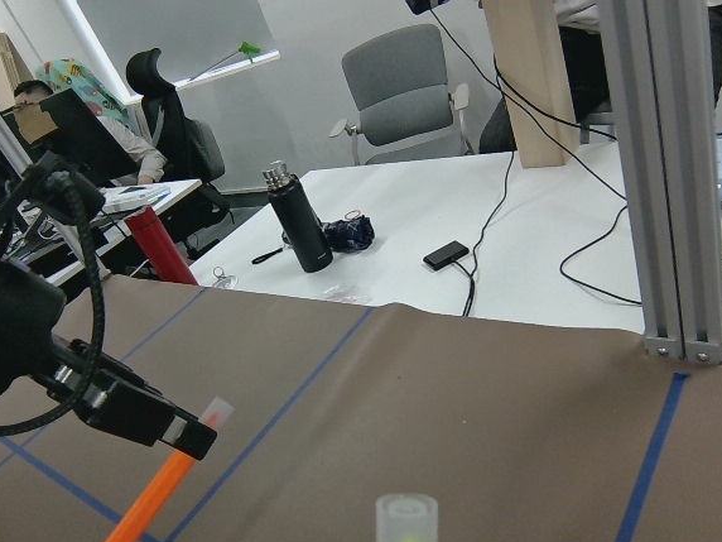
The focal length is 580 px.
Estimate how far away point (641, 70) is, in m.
0.409
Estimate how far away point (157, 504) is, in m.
0.383
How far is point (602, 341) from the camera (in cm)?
59.5
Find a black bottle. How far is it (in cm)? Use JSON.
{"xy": [299, 221], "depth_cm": 115.1}
